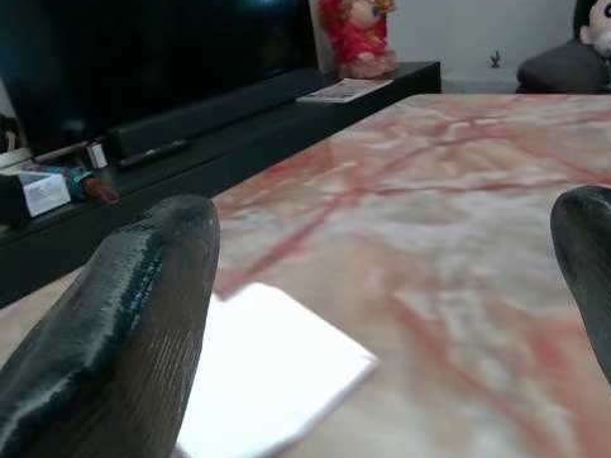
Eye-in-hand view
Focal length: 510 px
The difference in camera distance, the surface at column 237, row 192 minus the surface at column 297, row 448, is 316 mm.
The white box at column 261, row 376 has a depth from the camera of 245 mm.
From the lens, the surface at column 573, row 123 is about 561 mm away.
